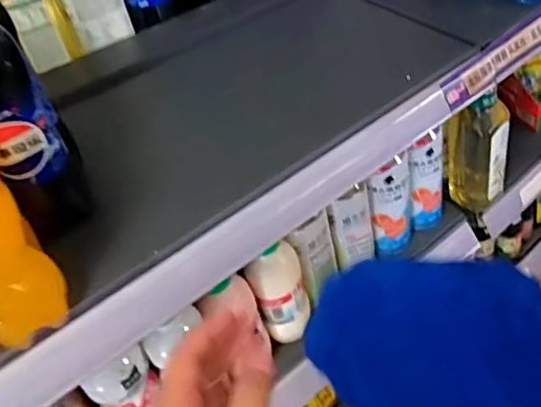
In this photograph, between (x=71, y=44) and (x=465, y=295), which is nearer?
(x=465, y=295)

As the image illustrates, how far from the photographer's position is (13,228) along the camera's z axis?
42.0 cm

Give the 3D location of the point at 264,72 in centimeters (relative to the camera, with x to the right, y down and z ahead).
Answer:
(-0.7, -18.4, 79.0)

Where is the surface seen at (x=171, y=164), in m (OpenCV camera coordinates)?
(-0.129, -0.056, 0.793)

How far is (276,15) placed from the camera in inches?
30.84

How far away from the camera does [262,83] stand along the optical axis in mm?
793

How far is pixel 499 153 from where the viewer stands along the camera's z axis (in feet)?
2.52

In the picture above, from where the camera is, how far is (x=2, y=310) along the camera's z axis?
17.75 inches

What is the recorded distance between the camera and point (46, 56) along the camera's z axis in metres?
0.73

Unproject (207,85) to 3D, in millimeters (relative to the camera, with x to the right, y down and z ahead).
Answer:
(-86, -166, 803)

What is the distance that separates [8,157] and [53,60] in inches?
11.48

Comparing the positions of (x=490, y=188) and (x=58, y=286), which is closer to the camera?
(x=58, y=286)

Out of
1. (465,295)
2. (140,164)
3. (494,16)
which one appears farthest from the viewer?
(140,164)

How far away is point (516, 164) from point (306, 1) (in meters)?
0.48

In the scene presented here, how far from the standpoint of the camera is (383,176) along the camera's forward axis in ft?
2.35

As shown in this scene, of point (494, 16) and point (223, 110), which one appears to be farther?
point (223, 110)

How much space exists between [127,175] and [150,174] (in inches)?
1.12

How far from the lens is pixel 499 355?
0.39 meters

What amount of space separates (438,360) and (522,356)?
0.06 meters

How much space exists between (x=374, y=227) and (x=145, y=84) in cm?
36.8

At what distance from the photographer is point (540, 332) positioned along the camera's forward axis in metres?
0.39

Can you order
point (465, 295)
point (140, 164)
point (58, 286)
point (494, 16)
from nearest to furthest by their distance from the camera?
1. point (465, 295)
2. point (58, 286)
3. point (494, 16)
4. point (140, 164)

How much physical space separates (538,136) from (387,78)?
37.2cm
